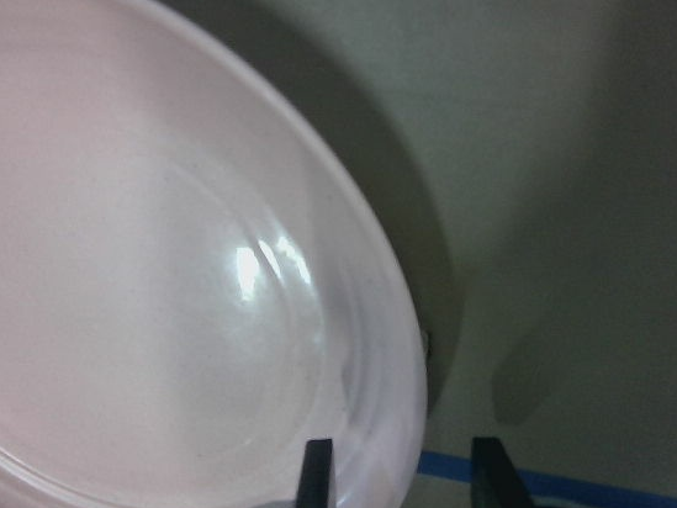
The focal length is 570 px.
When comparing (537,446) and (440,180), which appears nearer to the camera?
(440,180)

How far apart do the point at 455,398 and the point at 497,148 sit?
7.7 centimetres

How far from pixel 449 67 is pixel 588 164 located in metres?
0.04

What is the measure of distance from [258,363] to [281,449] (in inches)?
1.26

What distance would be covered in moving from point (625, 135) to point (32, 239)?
0.532 feet

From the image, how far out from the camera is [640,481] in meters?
0.17

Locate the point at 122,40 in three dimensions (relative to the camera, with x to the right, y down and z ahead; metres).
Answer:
(-0.050, -0.050, 0.136)

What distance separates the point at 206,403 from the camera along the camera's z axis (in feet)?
0.61

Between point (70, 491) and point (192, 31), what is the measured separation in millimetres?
174

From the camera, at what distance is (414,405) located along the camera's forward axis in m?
0.15

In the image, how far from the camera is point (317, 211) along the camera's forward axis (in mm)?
145

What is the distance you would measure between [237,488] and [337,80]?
140 mm

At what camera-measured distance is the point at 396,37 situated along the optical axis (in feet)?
0.42

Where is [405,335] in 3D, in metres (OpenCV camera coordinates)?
(0.017, 0.021, 0.146)

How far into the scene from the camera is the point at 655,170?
129 millimetres

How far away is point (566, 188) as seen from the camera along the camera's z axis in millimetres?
135

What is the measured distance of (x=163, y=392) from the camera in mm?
187

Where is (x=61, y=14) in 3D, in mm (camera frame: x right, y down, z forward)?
(-64, -56, 136)

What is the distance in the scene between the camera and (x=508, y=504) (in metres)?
0.12

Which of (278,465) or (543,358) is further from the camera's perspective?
(278,465)

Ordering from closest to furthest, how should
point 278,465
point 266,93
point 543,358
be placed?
point 266,93 → point 543,358 → point 278,465

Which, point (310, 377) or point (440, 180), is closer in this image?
point (440, 180)

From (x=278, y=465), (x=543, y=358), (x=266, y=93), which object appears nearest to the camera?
(x=266, y=93)
